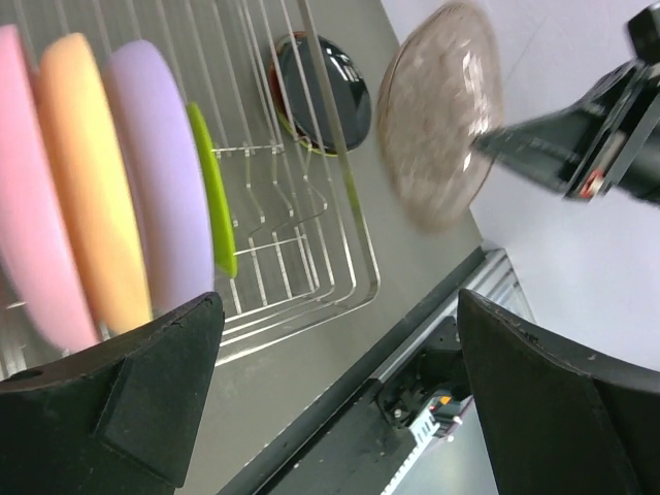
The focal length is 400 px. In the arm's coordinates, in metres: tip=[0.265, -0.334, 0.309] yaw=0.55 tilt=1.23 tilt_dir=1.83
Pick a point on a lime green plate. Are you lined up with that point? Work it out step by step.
Lime green plate: at (219, 208)
Spot straight below the gripper: (146, 330)
Gap right in the image: about 0.005 m
Gap up in the image: about 0.079 m
Image right, in the arm's axes = (cos(yaw), sin(yaw)) = (cos(0.55), sin(0.55)) = (0.853, 0.523)
Image up, in the arm's axes = (-sin(yaw), cos(yaw)) = (-0.523, 0.853)
Move = gap right * image right + gap up * image up = 0.005 * (0.853, 0.523) + 0.079 * (-0.523, 0.853) = (-0.037, 0.070) m
New position = tip + move = (0.265, -0.334) + (-0.037, 0.070) = (0.228, -0.264) m
Length of the move = sqrt((-0.037)^2 + 0.070^2) = 0.079 m
Lined up (within 0.02 m)? 0.079 >= 0.02, so no
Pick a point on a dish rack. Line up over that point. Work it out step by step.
Dish rack: at (307, 270)
Spot straight below the gripper: (146, 330)
Gap right in the image: about 0.173 m
Gap up in the image: about 0.078 m
Image right, in the arm's axes = (cos(yaw), sin(yaw)) = (cos(0.55), sin(0.55)) = (0.853, 0.523)
Image up, in the arm's axes = (-sin(yaw), cos(yaw)) = (-0.523, 0.853)
Move = gap right * image right + gap up * image up = 0.173 * (0.853, 0.523) + 0.078 * (-0.523, 0.853) = (0.107, 0.157) m
New position = tip + move = (0.265, -0.334) + (0.107, 0.157) = (0.372, -0.177) m
Length of the move = sqrt(0.107^2 + 0.157^2) = 0.190 m
Lined up before the move (within 0.02 m)? 0.190 >= 0.02, so no
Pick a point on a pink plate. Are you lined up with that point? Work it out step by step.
Pink plate: at (35, 250)
Spot straight below the gripper: (146, 330)
Gap right in the image: about -0.093 m
Gap up in the image: about 0.024 m
Image right, in the arm's axes = (cos(yaw), sin(yaw)) = (cos(0.55), sin(0.55)) = (0.853, 0.523)
Image up, in the arm's axes = (-sin(yaw), cos(yaw)) = (-0.523, 0.853)
Move = gap right * image right + gap up * image up = -0.093 * (0.853, 0.523) + 0.024 * (-0.523, 0.853) = (-0.092, -0.028) m
New position = tip + move = (0.265, -0.334) + (-0.092, -0.028) = (0.173, -0.362) m
Length of the move = sqrt((-0.092)^2 + (-0.028)^2) = 0.096 m
Lined up (within 0.02 m)? 0.096 >= 0.02, so no
